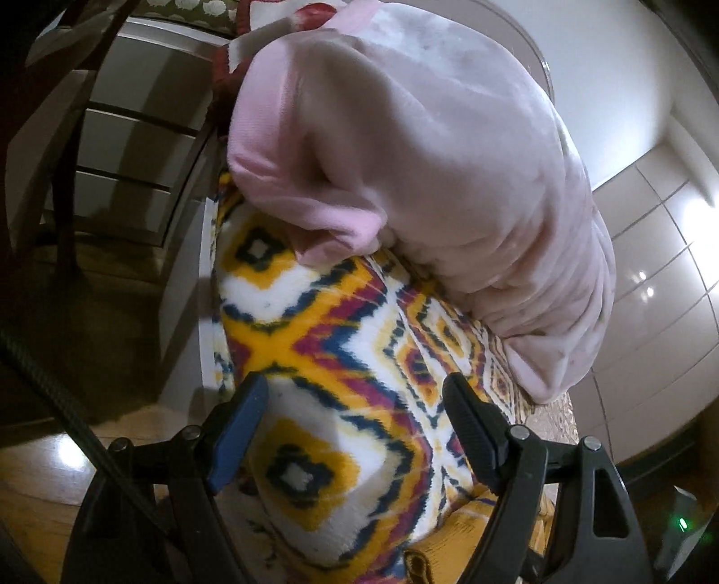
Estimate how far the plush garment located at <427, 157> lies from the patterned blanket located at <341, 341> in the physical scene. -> Approximately 12.2 centimetres.
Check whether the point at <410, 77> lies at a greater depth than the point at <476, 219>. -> No.
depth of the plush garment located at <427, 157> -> Approximately 14.9 centimetres.
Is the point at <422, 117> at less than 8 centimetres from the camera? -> No.
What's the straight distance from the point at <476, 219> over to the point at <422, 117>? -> Approximately 9.1 centimetres.
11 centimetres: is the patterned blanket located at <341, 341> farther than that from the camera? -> Yes.
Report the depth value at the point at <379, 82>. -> Approximately 11.9 centimetres.
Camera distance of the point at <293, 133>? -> Approximately 14.3 centimetres.
